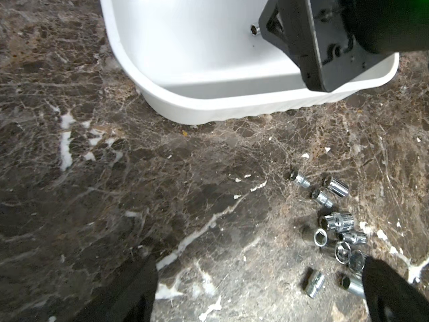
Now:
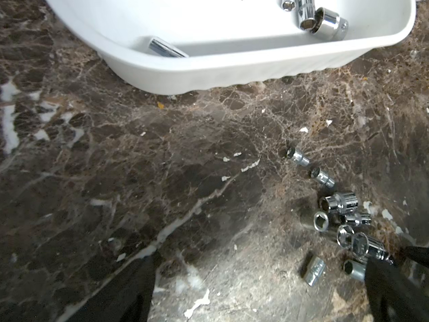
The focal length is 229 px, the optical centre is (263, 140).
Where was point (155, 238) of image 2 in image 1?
[177, 247]
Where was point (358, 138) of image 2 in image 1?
[354, 164]
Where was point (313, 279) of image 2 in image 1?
[313, 291]
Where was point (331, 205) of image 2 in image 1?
[329, 224]
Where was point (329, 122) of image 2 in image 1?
[327, 149]
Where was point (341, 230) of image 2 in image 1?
[339, 246]
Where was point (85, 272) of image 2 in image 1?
[118, 274]
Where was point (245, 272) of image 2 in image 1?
[252, 282]
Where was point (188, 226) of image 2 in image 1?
[204, 238]
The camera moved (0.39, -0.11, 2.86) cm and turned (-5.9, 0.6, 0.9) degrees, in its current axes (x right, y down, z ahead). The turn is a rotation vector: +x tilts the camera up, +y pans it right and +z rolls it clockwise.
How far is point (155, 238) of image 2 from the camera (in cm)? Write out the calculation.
In image 1: (177, 247)
Lens distortion: small, but non-square pixels can throw off triangulation
Depth by eye ≈ 14.3 cm
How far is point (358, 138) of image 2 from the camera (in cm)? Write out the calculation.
In image 1: (354, 164)
Lens distortion: small
With the camera's turn undone = (354, 164) rotated by (5.9, -0.6, -0.9) degrees = (351, 139)
Disparity in x = 351 - 358 = -7 px, too small to triangulate
Depth by eye ≈ 22.5 cm
